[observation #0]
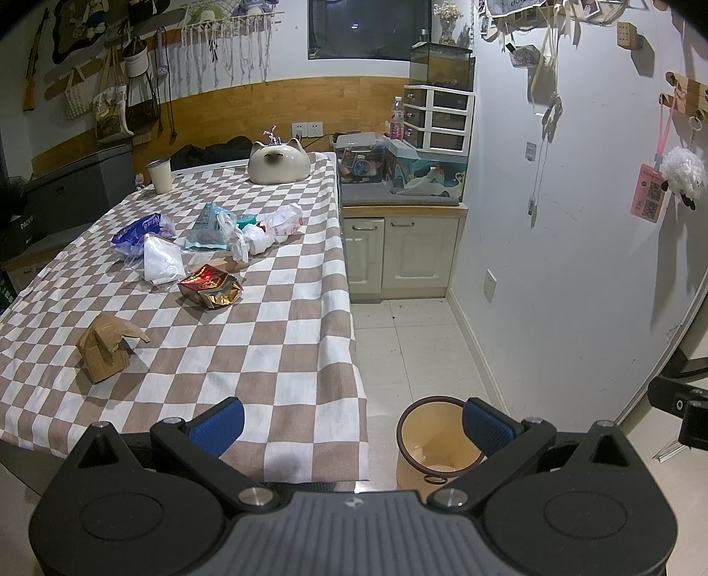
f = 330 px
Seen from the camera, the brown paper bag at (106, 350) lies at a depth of 26.0 centimeters.
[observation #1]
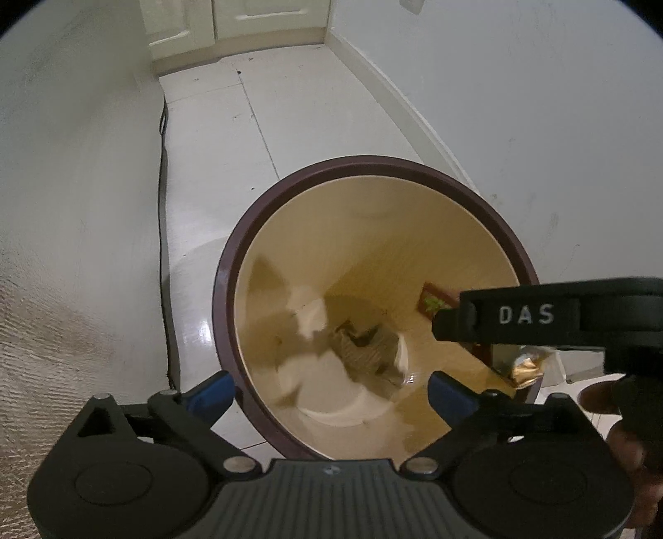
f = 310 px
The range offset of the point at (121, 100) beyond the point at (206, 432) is 21.9 centimeters.
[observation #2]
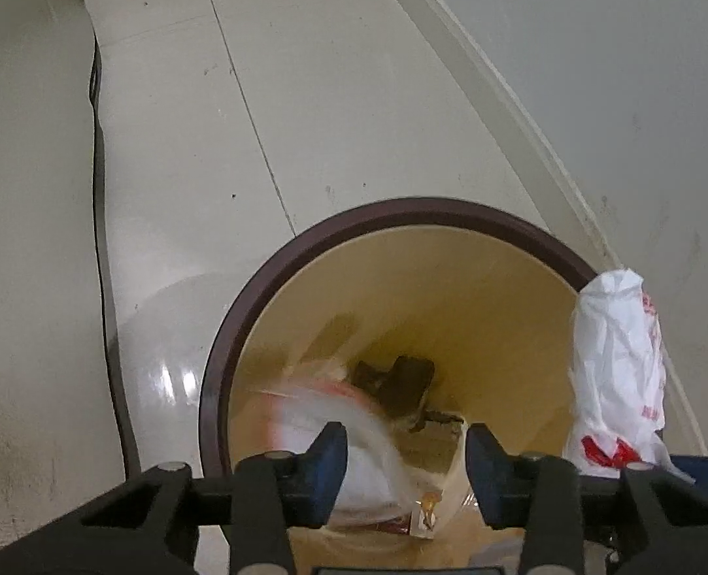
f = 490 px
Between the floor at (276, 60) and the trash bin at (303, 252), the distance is 51.0 centimeters.
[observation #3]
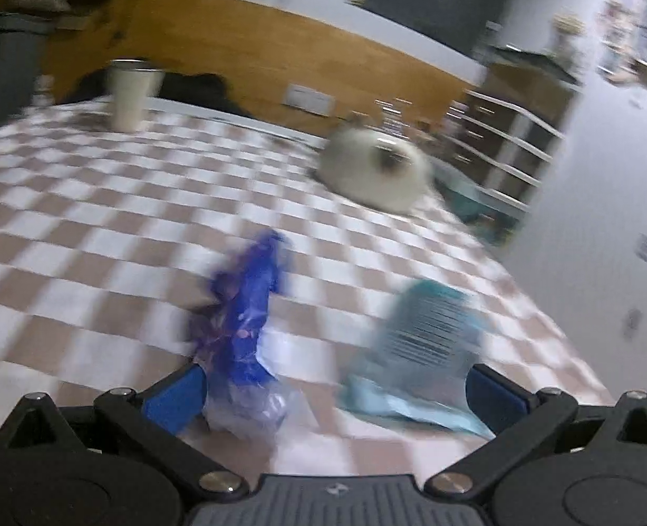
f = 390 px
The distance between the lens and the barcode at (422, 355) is 21.9 centimeters.
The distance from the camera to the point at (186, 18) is 114.9 centimeters.
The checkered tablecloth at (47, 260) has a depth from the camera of 22.4 centimeters.
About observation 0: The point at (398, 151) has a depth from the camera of 121.7 centimeters.
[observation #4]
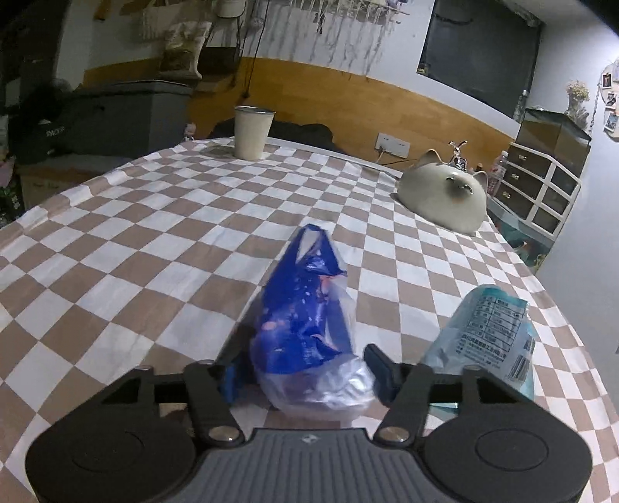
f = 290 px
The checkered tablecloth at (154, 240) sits 23.4 centimeters from the camera.
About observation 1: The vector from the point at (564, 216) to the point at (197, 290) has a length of 54.3 centimeters.
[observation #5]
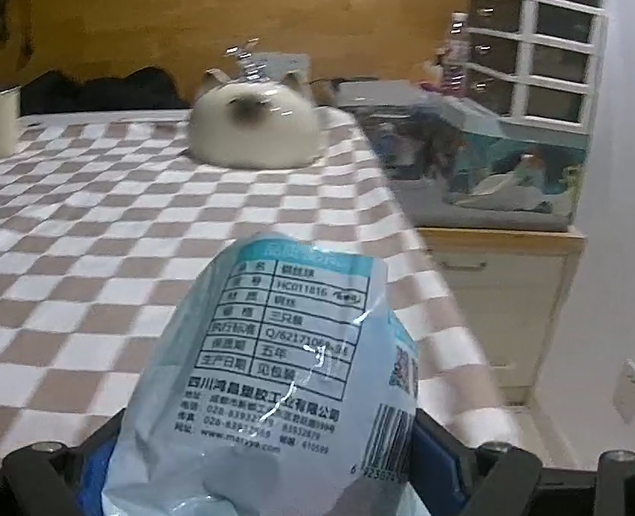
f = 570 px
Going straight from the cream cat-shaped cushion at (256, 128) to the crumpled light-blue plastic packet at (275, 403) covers 58.1 centimeters.
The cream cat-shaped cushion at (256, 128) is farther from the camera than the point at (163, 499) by 55.7 centimeters.
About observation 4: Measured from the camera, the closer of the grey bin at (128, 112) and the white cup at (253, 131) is the white cup.
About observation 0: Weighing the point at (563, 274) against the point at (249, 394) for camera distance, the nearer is the point at (249, 394).
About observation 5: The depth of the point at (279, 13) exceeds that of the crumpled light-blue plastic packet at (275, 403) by 140.8 centimeters.
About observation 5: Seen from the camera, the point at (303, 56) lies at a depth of 157.3 centimeters.
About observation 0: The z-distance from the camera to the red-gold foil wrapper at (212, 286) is 38.1 centimeters.
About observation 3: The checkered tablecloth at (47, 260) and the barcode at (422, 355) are 25.4 centimeters apart.
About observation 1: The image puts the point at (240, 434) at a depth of 37.7 centimeters.
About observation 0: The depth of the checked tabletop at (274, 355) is 32.7 centimeters.
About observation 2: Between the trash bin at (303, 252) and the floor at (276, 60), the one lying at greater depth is the floor.
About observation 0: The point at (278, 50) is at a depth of 124.8 centimeters.
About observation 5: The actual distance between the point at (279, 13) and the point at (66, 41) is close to 63.9 centimeters.
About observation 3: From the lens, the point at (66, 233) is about 25.8 centimeters away.
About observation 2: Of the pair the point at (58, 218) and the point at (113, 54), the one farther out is the point at (113, 54).
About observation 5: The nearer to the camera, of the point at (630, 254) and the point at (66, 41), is the point at (630, 254).
